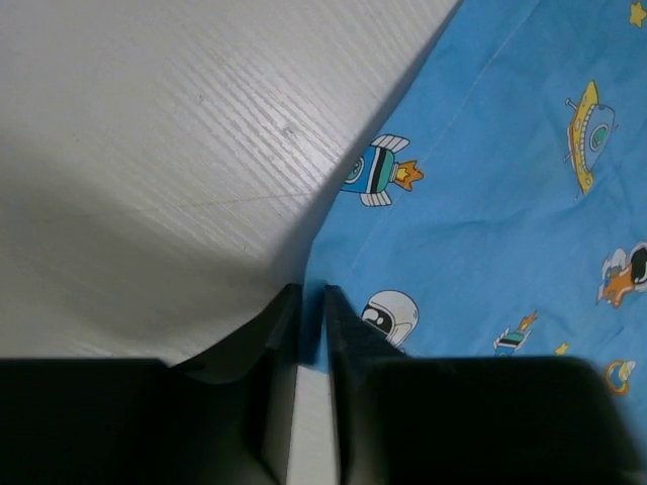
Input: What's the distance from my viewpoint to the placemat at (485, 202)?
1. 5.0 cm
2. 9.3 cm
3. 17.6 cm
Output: 3
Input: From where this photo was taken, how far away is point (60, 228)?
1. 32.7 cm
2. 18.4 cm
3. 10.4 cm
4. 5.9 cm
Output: 3
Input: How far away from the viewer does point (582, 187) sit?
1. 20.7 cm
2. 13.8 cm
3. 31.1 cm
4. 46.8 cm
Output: 1
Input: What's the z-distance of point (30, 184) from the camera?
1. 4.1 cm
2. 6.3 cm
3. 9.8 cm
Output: 3
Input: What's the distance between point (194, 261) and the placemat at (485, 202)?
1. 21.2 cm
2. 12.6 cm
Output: 2
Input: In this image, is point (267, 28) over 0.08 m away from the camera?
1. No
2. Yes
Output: 2
